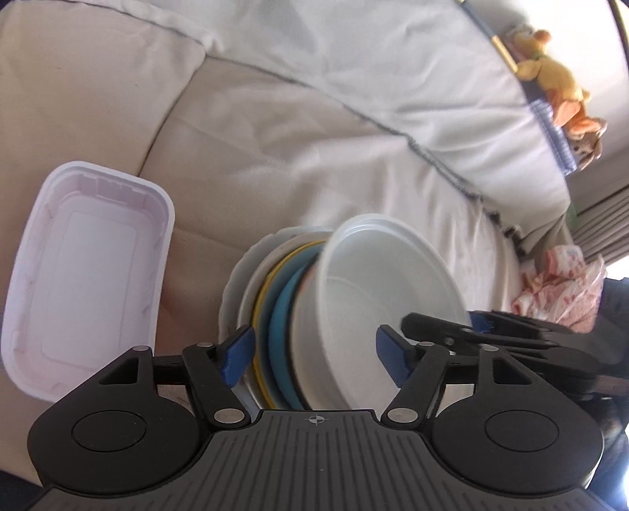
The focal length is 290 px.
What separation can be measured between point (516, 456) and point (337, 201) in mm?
319

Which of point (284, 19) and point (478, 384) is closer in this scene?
point (478, 384)

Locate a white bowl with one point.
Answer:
[377,311]

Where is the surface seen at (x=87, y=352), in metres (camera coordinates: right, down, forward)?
(-0.175, 0.073, 0.166)

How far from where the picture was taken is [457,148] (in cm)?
55.9

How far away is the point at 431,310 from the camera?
0.586ft

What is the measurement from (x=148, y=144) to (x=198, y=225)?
0.363 feet

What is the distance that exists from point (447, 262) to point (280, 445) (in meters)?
0.457

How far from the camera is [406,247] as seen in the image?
173 mm

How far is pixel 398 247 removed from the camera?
0.173 m

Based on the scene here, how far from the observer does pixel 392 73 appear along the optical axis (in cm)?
42.0

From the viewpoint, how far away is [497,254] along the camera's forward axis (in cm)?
63.1

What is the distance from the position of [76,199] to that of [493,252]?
2.543ft

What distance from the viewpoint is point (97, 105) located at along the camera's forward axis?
8.18 inches

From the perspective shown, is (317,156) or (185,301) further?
(317,156)

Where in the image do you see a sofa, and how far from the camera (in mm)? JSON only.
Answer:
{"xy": [275, 149], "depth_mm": 317}

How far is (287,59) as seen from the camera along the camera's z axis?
39.0 cm

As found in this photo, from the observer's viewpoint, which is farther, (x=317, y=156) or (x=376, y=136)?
(x=376, y=136)

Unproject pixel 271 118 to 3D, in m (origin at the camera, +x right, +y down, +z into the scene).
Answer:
(-0.055, -0.174, 0.335)
